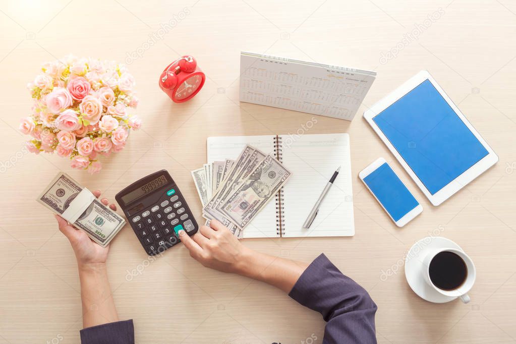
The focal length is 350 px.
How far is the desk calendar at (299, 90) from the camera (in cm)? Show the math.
Edge pixels: (239, 76), (365, 96)
Real size parallel to the image plane: about 33.4 cm
Size in the image = sqrt((365 - 239)^2 + (96 - 76)^2) = 128 px
Distance = focal length * real size / size in the image = 350 * 33.4 / 128 = 91.3 cm
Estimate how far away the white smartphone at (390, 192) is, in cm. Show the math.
Edge pixels: (369, 164), (412, 219)
Real size parallel to the image plane: about 20.0 cm
Size in the image = sqrt((412 - 369)^2 + (219 - 164)^2) = 70 px
Distance = focal length * real size / size in the image = 350 * 20.0 / 70 = 100.0 cm
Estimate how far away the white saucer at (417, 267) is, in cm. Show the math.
Edge pixels: (431, 236), (431, 302)
Real size parallel to the image plane: about 18.1 cm
Size in the image = 302 - 236 = 66 px
Distance = focal length * real size / size in the image = 350 * 18.1 / 66 = 96.0 cm
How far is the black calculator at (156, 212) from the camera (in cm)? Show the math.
Edge pixels: (138, 179), (176, 244)
Real size parallel to the image plane: about 20.8 cm
Size in the image = sqrt((176 - 138)^2 + (244 - 179)^2) = 75 px
Distance = focal length * real size / size in the image = 350 * 20.8 / 75 = 97.1 cm
